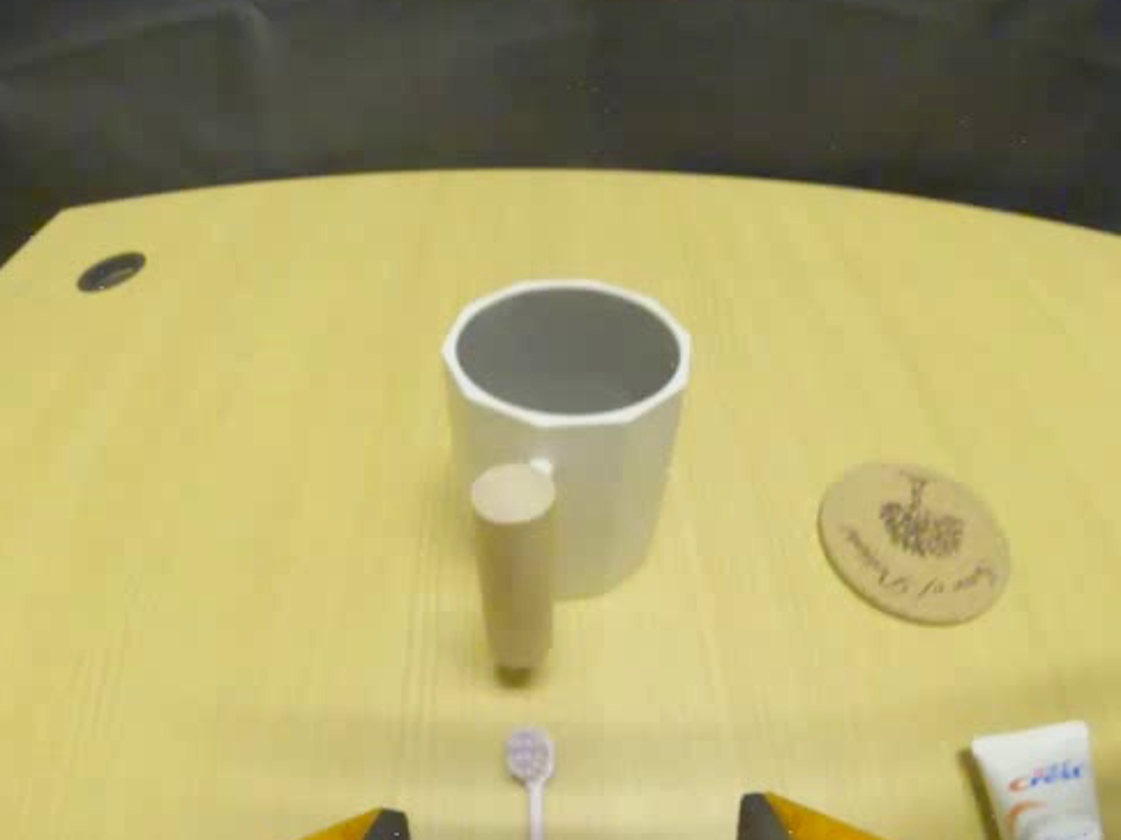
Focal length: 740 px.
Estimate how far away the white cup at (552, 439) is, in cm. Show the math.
Physical size ≈ 6.6 cm
Endpoints: (462, 439), (674, 439)
Size in pixels = 674 - 462 = 212 px
Depth = focal length · physical size / size in pixels = 740 · 6.6 / 212 = 23.0 cm
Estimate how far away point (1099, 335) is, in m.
0.42
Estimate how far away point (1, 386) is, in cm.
39.3
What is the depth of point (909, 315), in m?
0.43
